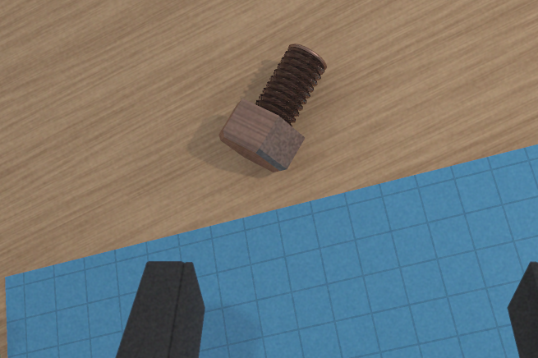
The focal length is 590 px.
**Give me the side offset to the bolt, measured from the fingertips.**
Something like 0.025 meters left.

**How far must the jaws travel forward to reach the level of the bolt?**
Close to 0.122 meters.

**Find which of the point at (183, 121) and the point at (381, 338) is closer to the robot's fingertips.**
The point at (381, 338) is closer.

